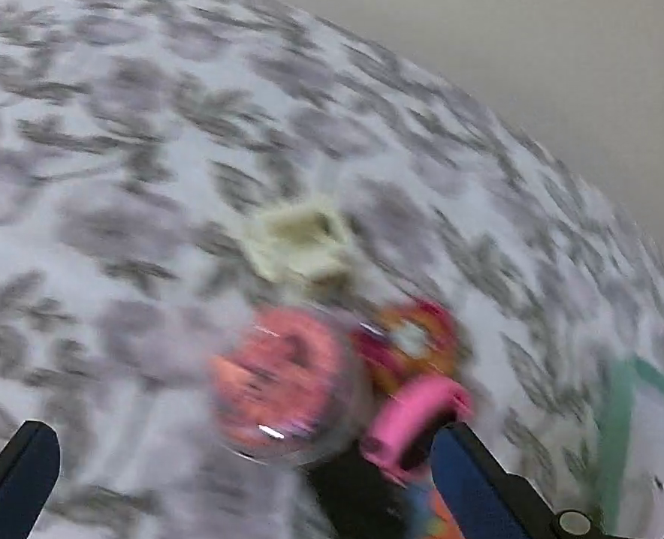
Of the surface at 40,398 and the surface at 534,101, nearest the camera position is the surface at 40,398.
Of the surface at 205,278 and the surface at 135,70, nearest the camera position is the surface at 205,278.
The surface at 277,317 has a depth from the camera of 20cm.
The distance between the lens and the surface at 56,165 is 24cm.
